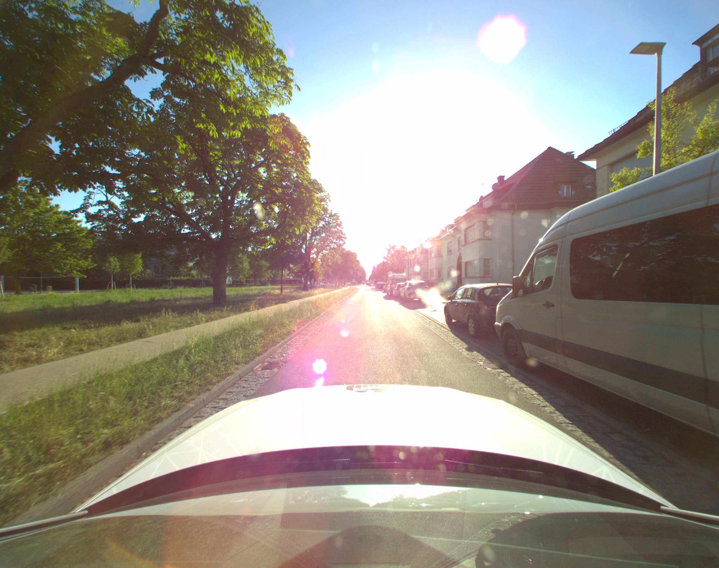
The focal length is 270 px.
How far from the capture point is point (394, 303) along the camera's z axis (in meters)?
19.2

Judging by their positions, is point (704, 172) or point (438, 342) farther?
point (438, 342)

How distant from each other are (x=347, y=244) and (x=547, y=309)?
31967 mm

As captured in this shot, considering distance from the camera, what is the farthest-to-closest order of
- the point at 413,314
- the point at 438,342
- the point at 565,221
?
the point at 413,314
the point at 438,342
the point at 565,221

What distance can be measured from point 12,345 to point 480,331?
10308 millimetres

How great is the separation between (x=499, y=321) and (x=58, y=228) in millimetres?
39132

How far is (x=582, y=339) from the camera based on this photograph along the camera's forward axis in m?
3.31

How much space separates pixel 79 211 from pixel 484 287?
14.7 meters

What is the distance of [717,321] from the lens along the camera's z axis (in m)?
2.03

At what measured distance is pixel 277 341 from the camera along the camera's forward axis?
6.77 meters

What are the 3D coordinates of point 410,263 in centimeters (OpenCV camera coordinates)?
(1018, -423, 6008)

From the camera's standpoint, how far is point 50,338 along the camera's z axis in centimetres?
597

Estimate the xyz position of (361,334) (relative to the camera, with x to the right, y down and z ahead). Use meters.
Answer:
(-0.10, 1.52, 7.90)

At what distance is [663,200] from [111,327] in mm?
11071

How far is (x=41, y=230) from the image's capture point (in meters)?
28.4

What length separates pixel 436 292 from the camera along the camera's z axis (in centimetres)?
2804

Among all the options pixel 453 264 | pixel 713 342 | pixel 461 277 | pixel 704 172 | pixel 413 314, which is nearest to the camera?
pixel 713 342

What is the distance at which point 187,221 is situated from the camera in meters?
12.3

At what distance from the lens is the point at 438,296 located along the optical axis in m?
25.5

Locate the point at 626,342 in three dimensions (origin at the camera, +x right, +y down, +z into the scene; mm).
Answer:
(2633, 596, 2706)

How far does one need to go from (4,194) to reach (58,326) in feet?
10.3

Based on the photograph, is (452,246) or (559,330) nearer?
(559,330)

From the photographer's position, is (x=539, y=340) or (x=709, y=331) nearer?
(x=709, y=331)
